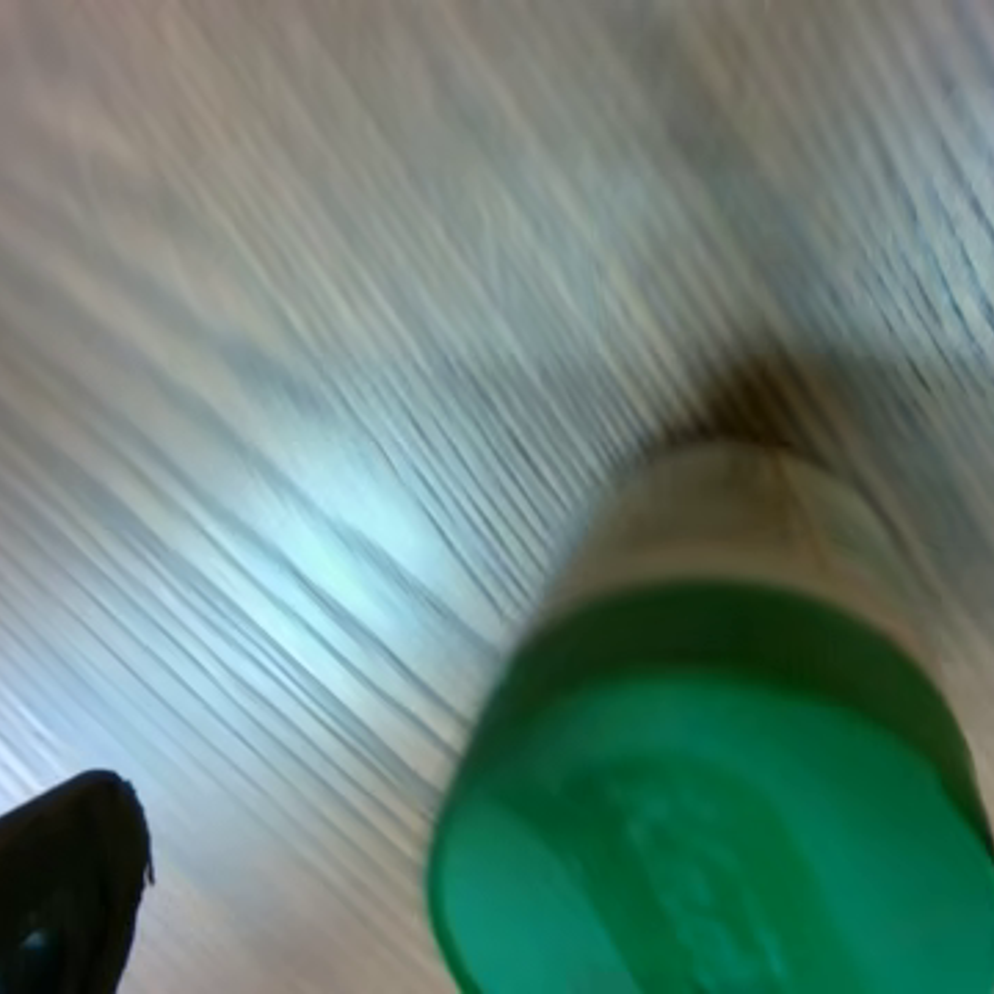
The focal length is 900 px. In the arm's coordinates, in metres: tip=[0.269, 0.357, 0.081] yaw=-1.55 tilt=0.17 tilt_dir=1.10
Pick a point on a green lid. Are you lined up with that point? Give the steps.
Green lid: at (713, 829)
Going straight down, the gripper lands at: (581, 809)
Gap right in the picture ≈ 0.015 m
Gap up in the picture ≈ -0.001 m
Picture right, in the arm's axes = (cos(yaw), sin(yaw)) = (cos(-1.55), sin(-1.55)) = (0.021, -1.000)
Picture up, in the arm's axes = (-sin(yaw), cos(yaw)) = (1.000, 0.021)
Move = gap right × picture right + gap up × picture up = 0.015 × (0.021, -1.000) + (-0.001) × (1.000, 0.021) = (-0.001, -0.015) m
Goal = tip + move = (0.269, 0.357) + (-0.001, -0.015) = (0.268, 0.342) m
Distance to move = √((-0.001)² + (-0.015)²) = 0.015 m
Lined up (within 0.02 m)? 0.015 < 0.02, so yes
